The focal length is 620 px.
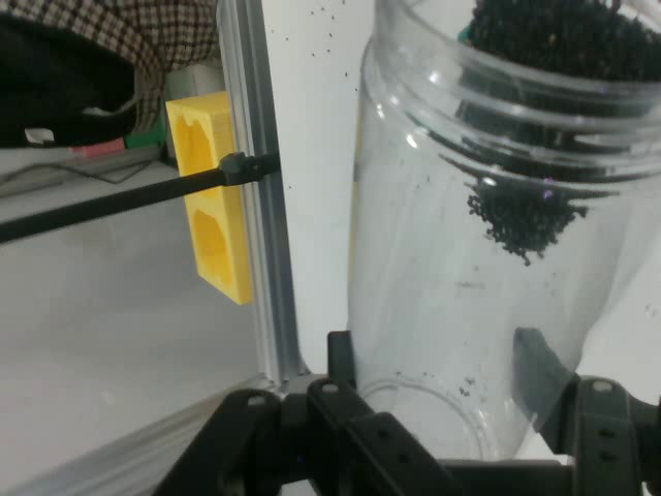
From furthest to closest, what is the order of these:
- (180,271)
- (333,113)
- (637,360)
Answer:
(180,271), (333,113), (637,360)

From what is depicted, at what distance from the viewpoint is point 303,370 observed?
1012 millimetres

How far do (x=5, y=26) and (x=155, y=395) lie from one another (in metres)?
0.672

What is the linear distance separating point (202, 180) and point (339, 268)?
189 millimetres

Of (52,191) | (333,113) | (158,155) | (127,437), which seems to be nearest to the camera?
(333,113)

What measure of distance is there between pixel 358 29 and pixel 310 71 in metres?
0.088

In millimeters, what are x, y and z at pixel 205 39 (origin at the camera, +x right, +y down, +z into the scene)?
(-270, -449, 1354)

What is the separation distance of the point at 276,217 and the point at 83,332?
652 mm

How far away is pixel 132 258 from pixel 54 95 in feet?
1.824

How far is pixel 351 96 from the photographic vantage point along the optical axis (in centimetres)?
55.8

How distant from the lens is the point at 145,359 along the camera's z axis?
1204 millimetres

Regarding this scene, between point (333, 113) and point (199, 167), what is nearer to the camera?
point (333, 113)

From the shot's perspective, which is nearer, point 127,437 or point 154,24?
point 127,437

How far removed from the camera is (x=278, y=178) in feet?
2.810

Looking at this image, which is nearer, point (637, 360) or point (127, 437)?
point (637, 360)

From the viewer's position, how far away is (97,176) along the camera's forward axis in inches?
93.05

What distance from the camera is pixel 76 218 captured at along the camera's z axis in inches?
25.05

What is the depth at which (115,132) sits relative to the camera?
1.350 m

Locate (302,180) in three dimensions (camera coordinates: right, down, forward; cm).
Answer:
(-3.0, -7.3, 67.2)

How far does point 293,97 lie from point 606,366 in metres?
0.387

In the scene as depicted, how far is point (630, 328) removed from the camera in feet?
1.283

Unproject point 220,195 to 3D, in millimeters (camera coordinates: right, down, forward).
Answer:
(-158, -75, 897)

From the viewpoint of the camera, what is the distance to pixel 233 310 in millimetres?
1337
